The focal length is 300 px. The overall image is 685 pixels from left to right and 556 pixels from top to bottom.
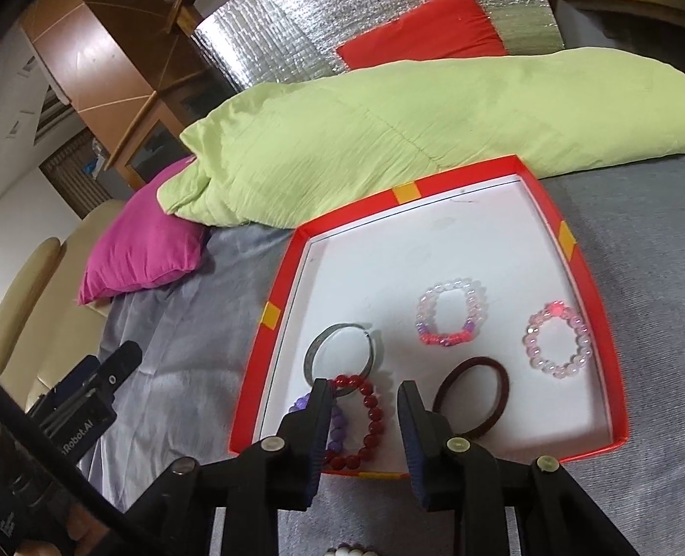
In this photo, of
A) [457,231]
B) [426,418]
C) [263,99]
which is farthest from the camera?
[263,99]

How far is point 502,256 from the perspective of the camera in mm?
210

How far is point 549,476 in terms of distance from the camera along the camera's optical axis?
0.172ft

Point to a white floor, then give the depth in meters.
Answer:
(459, 257), 0.232 meters

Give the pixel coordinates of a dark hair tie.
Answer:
(471, 397)

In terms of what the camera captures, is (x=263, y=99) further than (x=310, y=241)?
Yes

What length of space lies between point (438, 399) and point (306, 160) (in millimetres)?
296

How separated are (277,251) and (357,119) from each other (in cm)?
21.2

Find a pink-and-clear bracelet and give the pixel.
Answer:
(448, 319)

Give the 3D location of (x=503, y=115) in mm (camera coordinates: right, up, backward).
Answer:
(158, 170, -239)

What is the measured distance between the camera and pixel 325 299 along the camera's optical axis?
0.953 feet

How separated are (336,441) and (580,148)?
0.341 m

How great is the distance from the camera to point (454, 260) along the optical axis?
23.3cm

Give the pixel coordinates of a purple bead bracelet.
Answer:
(334, 434)

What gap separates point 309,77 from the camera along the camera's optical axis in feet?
2.542

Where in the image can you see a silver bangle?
(340, 356)

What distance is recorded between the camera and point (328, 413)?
10.2cm

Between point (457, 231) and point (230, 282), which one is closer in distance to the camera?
point (457, 231)

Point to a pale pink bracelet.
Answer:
(557, 339)

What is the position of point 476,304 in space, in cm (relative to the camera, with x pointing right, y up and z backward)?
(9.3, -1.7, -19.3)

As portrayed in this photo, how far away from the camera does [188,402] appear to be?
31.3cm

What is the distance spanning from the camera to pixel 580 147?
205mm

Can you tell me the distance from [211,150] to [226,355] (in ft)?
1.001
